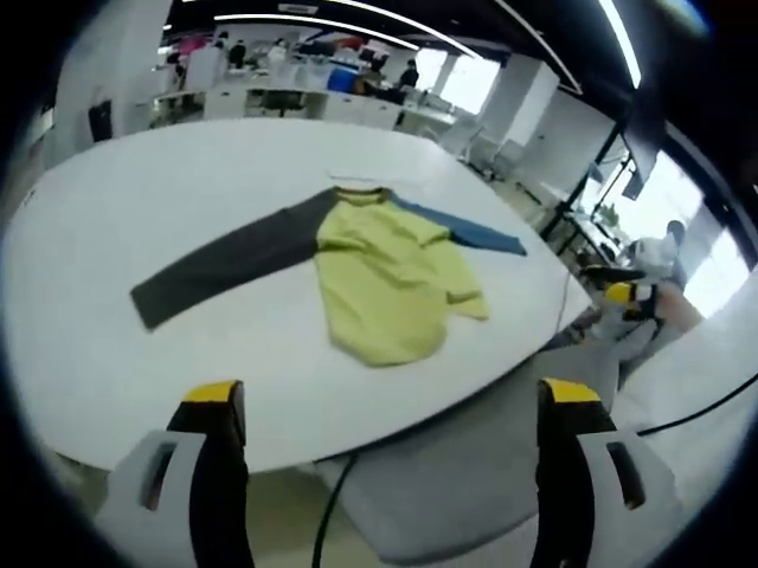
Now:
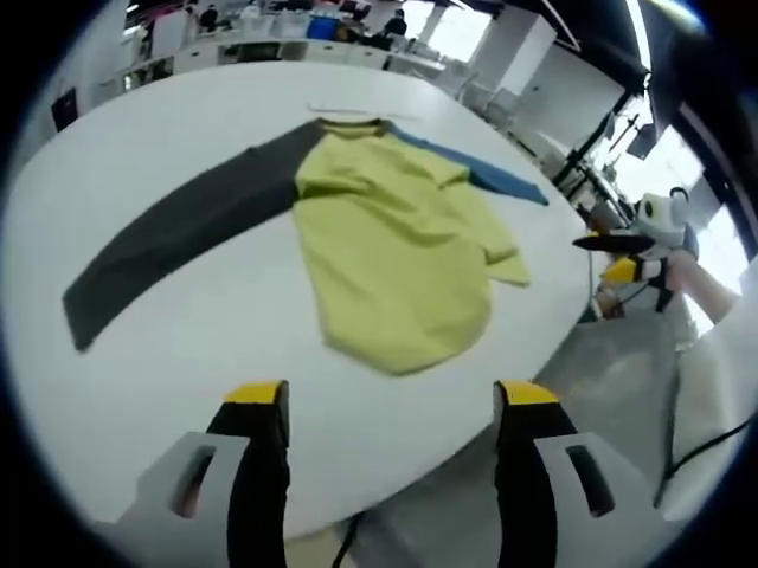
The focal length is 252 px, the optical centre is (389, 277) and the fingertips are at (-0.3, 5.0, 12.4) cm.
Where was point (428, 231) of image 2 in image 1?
[404, 279]
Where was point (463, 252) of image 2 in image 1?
[428, 294]
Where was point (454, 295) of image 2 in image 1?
[417, 322]
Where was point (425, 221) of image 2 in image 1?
[404, 272]
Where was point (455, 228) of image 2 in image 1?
[425, 277]
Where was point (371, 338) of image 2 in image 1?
[360, 344]
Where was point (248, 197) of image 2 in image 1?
[283, 247]
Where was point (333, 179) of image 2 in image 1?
[342, 239]
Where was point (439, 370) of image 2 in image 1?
[403, 369]
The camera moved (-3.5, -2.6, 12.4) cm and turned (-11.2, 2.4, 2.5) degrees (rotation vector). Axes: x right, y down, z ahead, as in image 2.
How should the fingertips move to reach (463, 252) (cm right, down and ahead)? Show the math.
Match in image 1: (428, 294)
Lens distortion: small
Without the rotation = (428, 294) rotated by (11.2, -2.4, -2.5) degrees = (417, 243)
Parallax in x = 417 − 463 = -46 px
Pixels from centre = 417 − 389 = 28 px
Depth = (focal length × move right − pixels from centre × move ahead) ÷ parallax = (252 × (-3.5) − 28 × 12.4) ÷ (-46) = (-882 − 347.2) ÷ (-46) = -1229.2 ÷ (-46) = 26.7 cm
Right of the camera ≈ 8.2 cm
Down from the camera ≈ -2.8 cm
Offset = (right, down, depth) − fingertips = (8.2, -2.8, 26.7) − (-0.3, 5.0, 12.4) = (8.5, -7.8, 14.3) cm
Between the fingers? no
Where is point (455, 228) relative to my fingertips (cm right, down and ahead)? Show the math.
Match in image 1: (425, 277)
Lens distortion: small
Without the rotation = (425, 277) rotated by (11.2, -2.4, -2.5) degrees = (414, 226)
Parallax in x = 414 − 455 = -41 px
Pixels from centre = 414 − 389 = 25 px
Depth = (focal length × move right − pixels from centre × move ahead) ÷ parallax = (252 × (-3.5) − 25 × 12.4) ÷ (-41) = (-882 − 310) ÷ (-41) = -1192 ÷ (-41) = 29.1 cm
Right of the camera ≈ 7.9 cm
Down from the camera ≈ -5.8 cm
Offset = (right, down, depth) − fingertips = (7.9, -5.8, 29.1) − (-0.3, 5.0, 12.4) = (8.2, -10.8, 16.7) cm
Between the fingers? no
